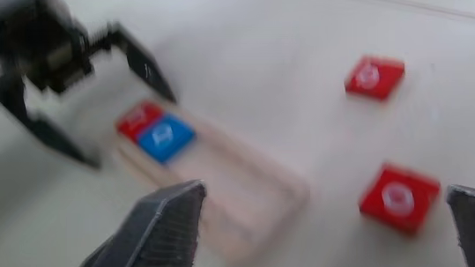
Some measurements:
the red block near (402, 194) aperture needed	0.028 metres
